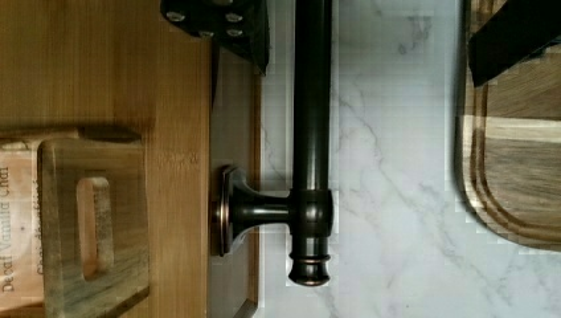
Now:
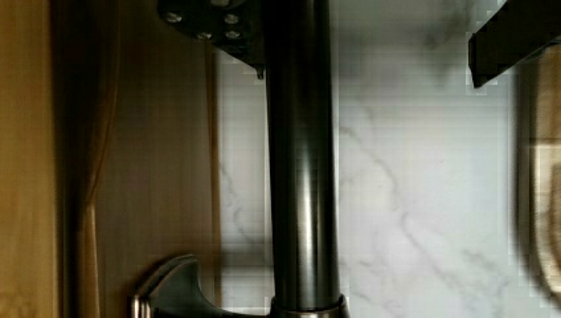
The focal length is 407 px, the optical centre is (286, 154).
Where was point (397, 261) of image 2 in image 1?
[375, 190]
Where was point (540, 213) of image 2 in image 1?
[465, 157]
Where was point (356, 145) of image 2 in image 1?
[351, 114]
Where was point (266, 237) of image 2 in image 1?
[287, 172]
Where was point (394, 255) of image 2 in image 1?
[374, 186]
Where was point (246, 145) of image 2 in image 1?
[279, 111]
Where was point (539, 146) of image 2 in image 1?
[466, 115]
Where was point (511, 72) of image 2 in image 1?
[453, 69]
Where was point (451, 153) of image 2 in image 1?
[413, 120]
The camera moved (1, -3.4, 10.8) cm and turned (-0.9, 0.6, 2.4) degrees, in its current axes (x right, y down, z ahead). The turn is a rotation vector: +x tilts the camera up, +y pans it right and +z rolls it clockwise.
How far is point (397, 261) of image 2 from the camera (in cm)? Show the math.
Match in image 1: (375, 190)
Lens distortion: small
Corrected for the turn = (375, 190) rotated by (0.9, -0.6, -2.4) degrees = (372, 180)
Parallax in y = 180 - 261 = -81 px
Pixels from centre = 180 - 154 = 26 px
Depth = (focal length × move down - pixels from centre × move ahead) / parallax = (407 × (-3.4) - 26 × 10.8) / (-81) = (-1383.8 - 280.8) / (-81) = -1664.6 / (-81) = 20.6 cm
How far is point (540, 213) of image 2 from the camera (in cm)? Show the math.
Match in image 1: (465, 157)
Lens distortion: small
Corrected for the turn = (465, 157) rotated by (0.9, -0.6, -2.4) degrees = (460, 143)
Parallax in x = 460 - 540 = -80 px
Pixels from centre = 460 - 286 = 174 px
Depth = (focal length × move right - pixels from centre × move ahead) / parallax = (407 × 1 - 174 × 10.8) / (-80) = (407 - 1879.2) / (-80) = -1472.2 / (-80) = 18.4 cm
